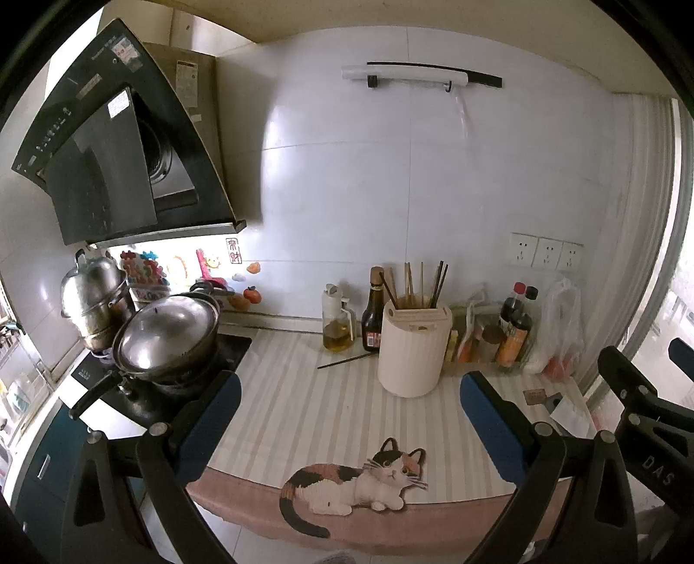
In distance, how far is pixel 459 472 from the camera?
1.313 feet

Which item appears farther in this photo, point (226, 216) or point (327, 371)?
point (327, 371)

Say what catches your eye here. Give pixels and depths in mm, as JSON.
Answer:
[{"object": "cream utensil holder", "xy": [411, 349], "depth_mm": 487}, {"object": "dark sauce bottle", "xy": [373, 316], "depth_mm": 639}, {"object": "lidded wok", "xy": [166, 332], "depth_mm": 541}, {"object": "oil bottle", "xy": [335, 322], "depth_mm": 662}, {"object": "cat-shaped mat", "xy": [359, 482], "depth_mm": 404}, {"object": "striped counter", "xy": [304, 398], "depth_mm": 575}]

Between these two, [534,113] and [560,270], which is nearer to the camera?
[534,113]

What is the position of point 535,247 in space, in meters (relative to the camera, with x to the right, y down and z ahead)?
(0.466, -0.120, 0.543)

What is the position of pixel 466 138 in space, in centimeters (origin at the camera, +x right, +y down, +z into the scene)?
(24.2, -32.6, 44.5)

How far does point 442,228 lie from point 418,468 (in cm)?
50.9

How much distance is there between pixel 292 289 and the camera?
71.1 centimetres

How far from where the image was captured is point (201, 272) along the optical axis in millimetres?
725

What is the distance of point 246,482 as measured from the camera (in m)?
0.39

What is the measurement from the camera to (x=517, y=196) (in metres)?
0.49

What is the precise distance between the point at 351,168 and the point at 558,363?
0.71 m

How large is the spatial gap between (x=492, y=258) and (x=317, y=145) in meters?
0.48

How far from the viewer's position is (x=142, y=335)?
1.676 feet

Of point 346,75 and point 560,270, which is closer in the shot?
point 346,75

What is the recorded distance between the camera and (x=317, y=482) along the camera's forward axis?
403 millimetres

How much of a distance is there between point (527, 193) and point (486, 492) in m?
0.64

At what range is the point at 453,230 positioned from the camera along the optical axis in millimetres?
562
